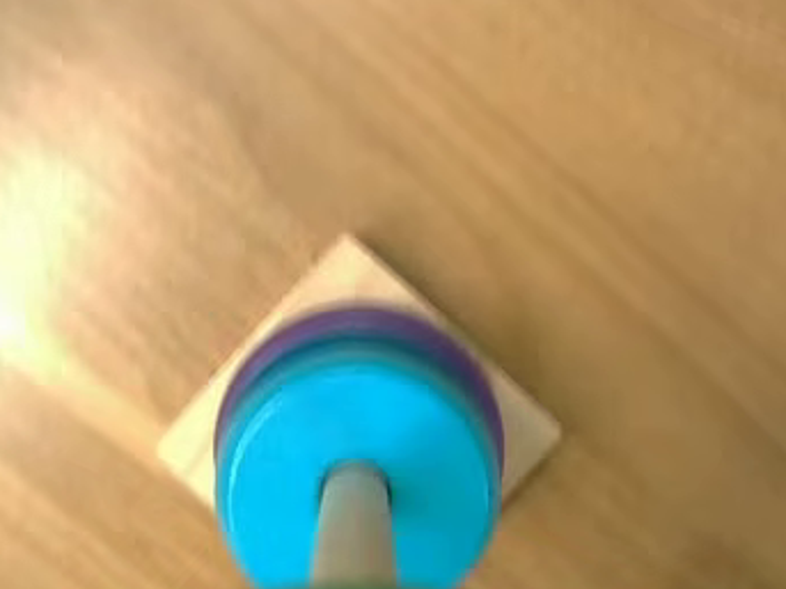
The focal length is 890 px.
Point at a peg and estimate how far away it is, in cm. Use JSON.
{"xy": [351, 528], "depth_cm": 15.9}
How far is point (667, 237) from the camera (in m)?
0.265
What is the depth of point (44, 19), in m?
0.261
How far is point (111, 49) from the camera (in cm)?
26.2
